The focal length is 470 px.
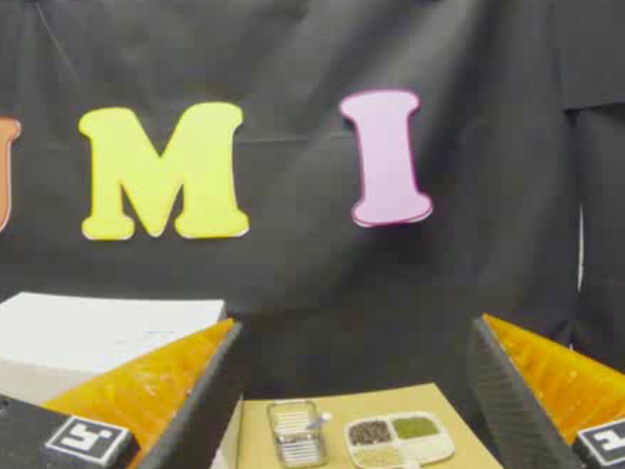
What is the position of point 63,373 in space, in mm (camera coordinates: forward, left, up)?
(515, 325, -224)

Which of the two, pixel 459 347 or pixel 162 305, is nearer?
pixel 162 305

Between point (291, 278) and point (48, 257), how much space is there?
0.526 metres

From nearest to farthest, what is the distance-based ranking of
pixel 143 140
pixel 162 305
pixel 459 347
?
pixel 162 305
pixel 143 140
pixel 459 347

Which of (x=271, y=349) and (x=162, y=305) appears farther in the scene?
(x=271, y=349)

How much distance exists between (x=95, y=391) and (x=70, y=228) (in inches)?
34.81

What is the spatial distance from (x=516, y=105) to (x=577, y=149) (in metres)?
0.201

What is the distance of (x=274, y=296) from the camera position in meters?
0.942

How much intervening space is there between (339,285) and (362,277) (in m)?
0.052

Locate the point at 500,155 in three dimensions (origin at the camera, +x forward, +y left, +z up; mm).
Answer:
(955, -427, 192)

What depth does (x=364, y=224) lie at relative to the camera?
93.9 centimetres

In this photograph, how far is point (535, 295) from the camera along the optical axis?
1.012 m

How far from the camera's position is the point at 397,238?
961 millimetres

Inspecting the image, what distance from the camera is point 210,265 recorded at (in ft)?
3.022

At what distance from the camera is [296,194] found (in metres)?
0.921

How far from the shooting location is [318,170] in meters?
0.918

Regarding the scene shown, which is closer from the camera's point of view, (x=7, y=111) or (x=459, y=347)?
(x=7, y=111)

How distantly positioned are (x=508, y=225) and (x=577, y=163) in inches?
9.82

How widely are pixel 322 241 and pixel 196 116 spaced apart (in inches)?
15.21

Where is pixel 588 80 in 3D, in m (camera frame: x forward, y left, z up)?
(0.824, -0.619, 0.364)

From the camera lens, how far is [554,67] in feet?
2.982

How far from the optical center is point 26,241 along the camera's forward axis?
33.72 inches

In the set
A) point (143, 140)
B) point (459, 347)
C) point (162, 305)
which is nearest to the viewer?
point (162, 305)
